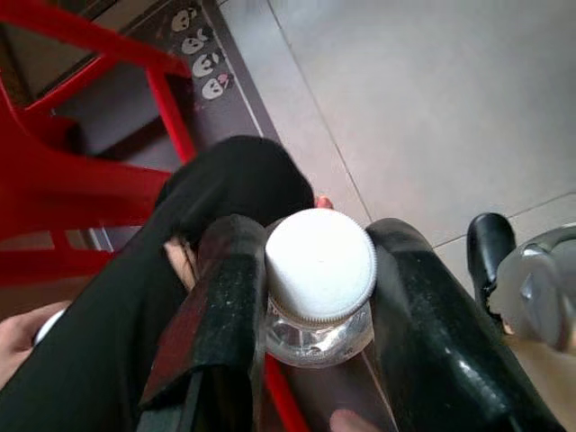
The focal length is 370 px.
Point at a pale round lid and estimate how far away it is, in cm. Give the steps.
Position in the image: (320, 256)
Opposite edges: (320, 209), (320, 322)
Size in the image = 322 - 209 = 113 px
Real size ≈ 2.6 cm
Distance from the camera = focal length × real size / size in the image = 370 × 2.6 / 113 = 8.5 cm
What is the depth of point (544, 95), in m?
0.60
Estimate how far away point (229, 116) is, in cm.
75.7
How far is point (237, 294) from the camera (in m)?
0.06
